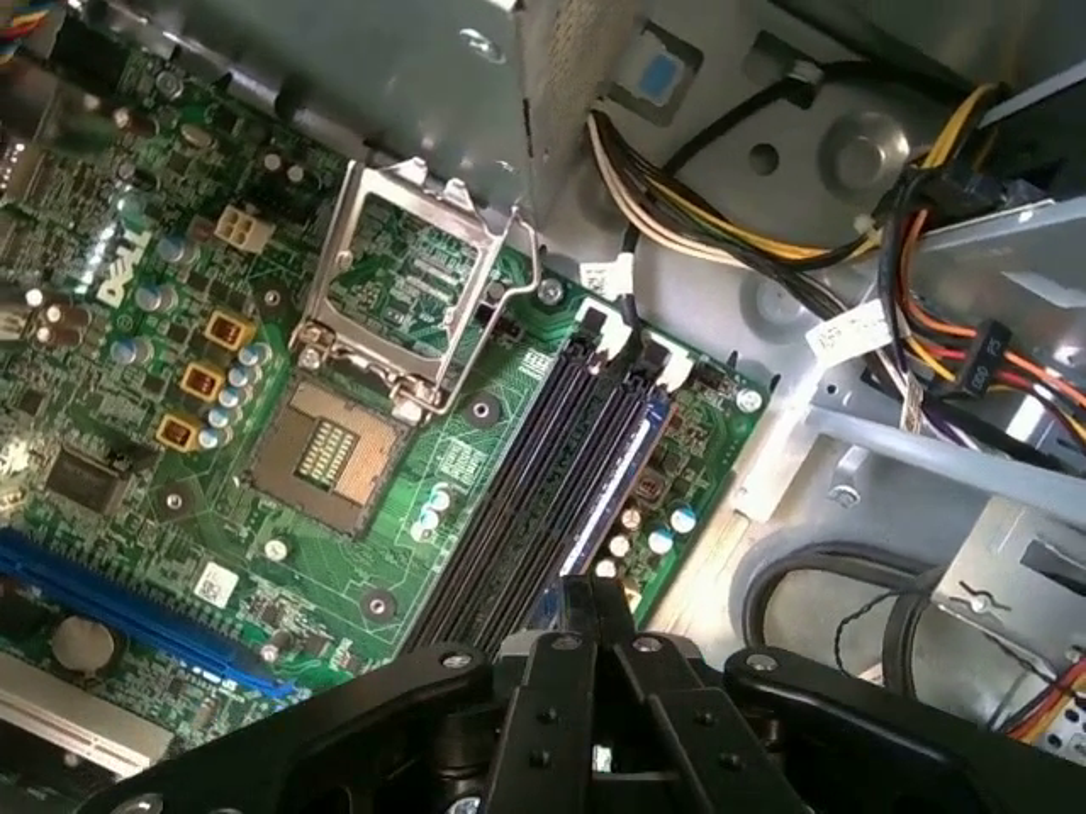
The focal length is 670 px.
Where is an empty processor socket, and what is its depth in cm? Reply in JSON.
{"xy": [348, 448], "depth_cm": 21.7}
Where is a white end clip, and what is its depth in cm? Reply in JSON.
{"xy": [671, 363], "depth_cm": 19.6}
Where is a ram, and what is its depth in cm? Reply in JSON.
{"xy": [615, 484], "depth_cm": 20.4}
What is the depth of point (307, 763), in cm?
8.5
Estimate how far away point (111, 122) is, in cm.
20.3
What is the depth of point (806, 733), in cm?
10.0
